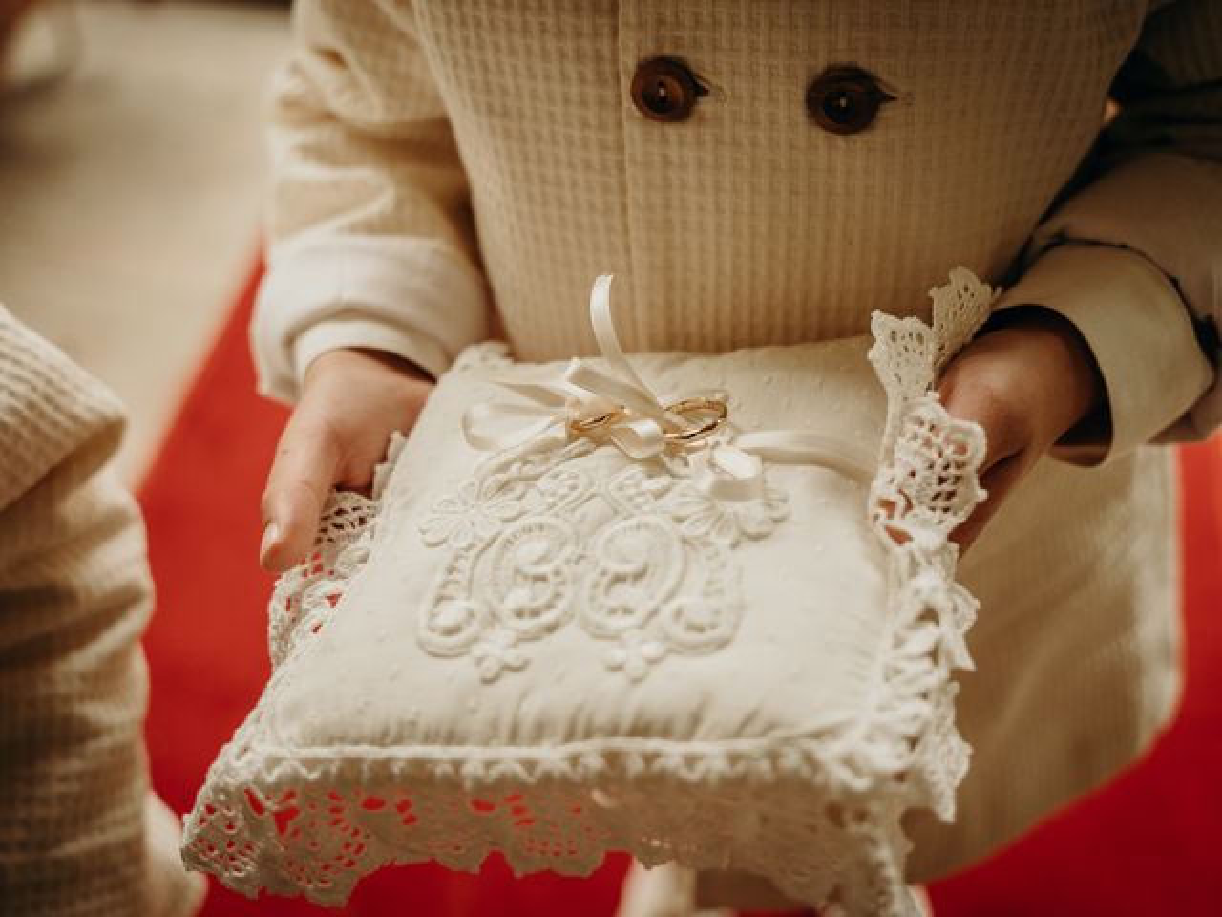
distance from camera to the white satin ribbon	20.0 in.
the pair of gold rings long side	1.9 in.
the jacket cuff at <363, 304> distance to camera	23.9 in.
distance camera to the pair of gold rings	20.5 in.
